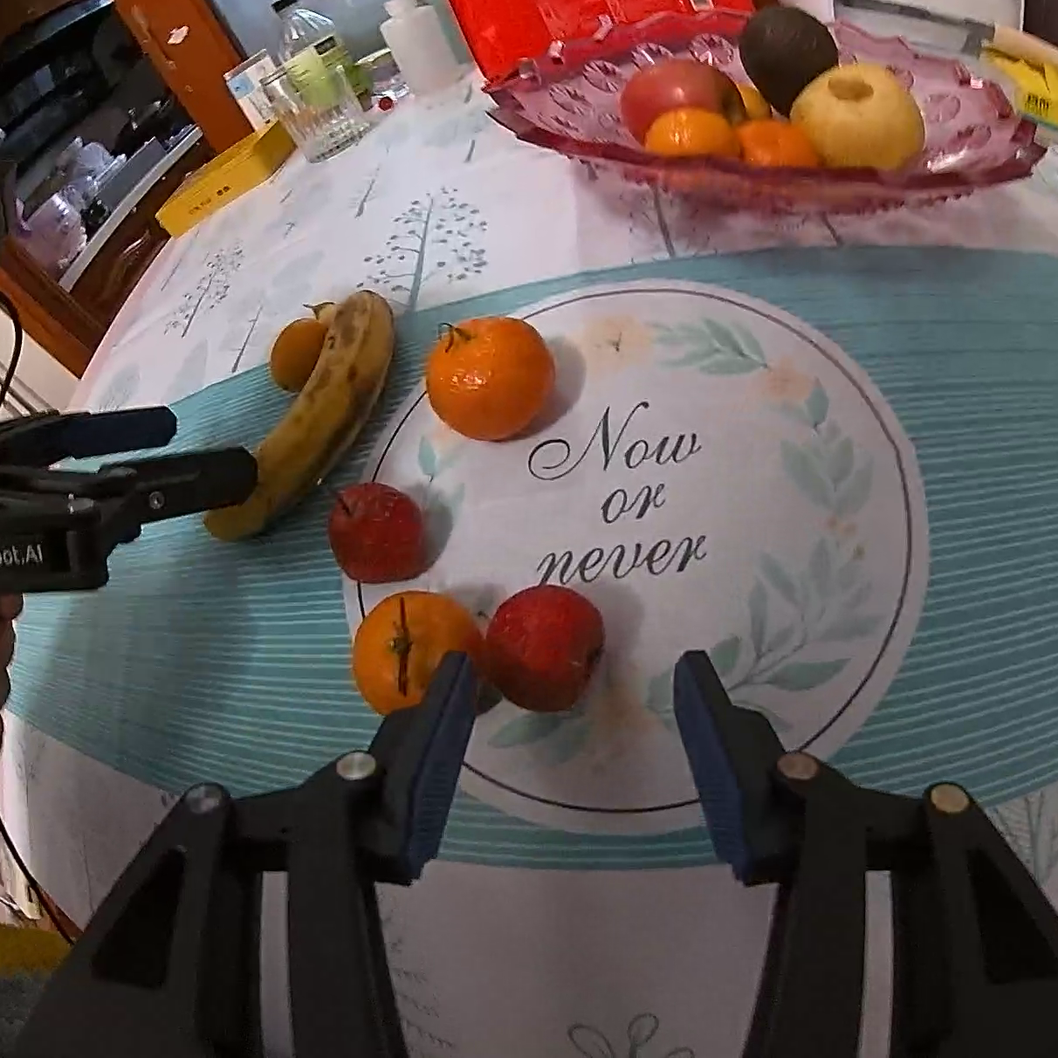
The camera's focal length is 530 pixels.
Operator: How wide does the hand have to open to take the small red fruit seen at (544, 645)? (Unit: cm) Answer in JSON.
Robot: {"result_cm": 2.9}
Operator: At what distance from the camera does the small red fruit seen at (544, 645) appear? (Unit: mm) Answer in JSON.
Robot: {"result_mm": 126}
